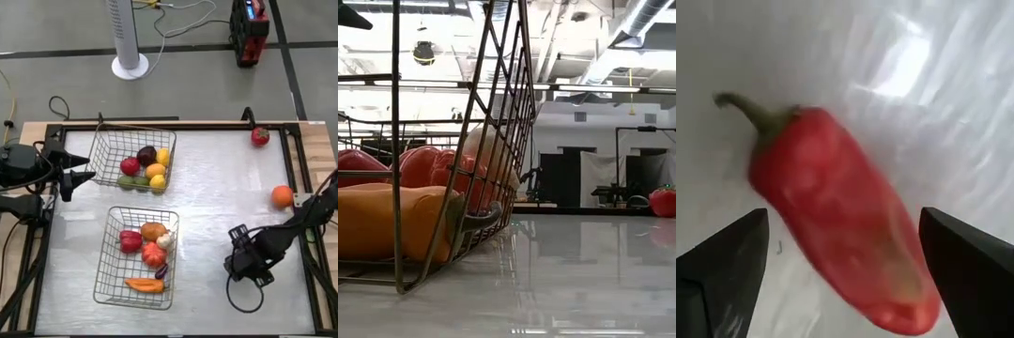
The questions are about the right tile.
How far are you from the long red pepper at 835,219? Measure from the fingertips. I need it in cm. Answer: About 0.4cm.
